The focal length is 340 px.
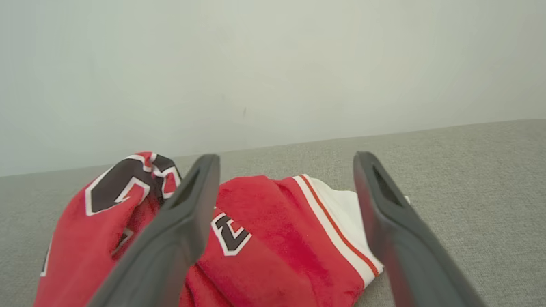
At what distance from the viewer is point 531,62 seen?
54.5 centimetres

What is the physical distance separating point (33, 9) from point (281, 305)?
0.696 meters

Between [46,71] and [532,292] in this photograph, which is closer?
[532,292]

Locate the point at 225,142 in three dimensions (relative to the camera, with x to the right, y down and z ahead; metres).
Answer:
(-0.095, -0.022, 0.688)

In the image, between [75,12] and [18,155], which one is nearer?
[75,12]

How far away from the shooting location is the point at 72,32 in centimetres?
61.9

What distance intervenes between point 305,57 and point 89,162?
20.16 inches

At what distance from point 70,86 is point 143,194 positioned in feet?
1.986

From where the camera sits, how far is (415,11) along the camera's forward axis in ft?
1.746

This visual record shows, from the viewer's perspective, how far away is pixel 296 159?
0.424 metres

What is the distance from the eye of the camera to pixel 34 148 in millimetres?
752

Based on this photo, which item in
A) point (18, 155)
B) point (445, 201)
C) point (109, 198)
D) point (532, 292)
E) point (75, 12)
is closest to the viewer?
point (109, 198)

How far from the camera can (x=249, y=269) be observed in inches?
7.84

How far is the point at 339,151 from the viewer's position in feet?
1.419

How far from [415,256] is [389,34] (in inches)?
22.06

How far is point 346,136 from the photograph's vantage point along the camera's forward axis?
65.0 centimetres

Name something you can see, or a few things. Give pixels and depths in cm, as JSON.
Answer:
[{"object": "garment", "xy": [264, 265], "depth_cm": 20.5}]

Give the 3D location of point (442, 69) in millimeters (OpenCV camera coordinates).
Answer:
(302, -150, 569)
